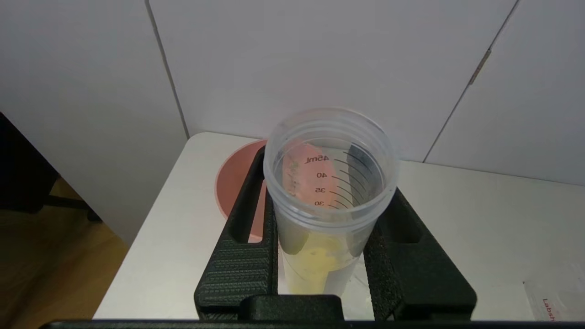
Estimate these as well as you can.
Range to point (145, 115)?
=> 47.3 centimetres
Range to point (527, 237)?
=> 39.9 centimetres
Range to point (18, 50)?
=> 39.3 centimetres
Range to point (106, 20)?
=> 34.7 centimetres
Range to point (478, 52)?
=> 32.9 centimetres
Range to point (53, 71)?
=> 41.5 centimetres
